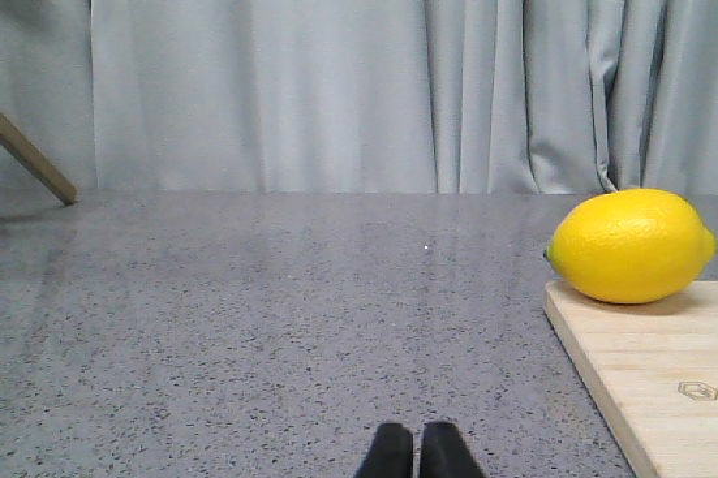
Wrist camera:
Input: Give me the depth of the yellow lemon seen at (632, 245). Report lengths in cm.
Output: 34.7
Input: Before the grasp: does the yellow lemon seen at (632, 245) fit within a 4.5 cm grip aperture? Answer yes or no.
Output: No
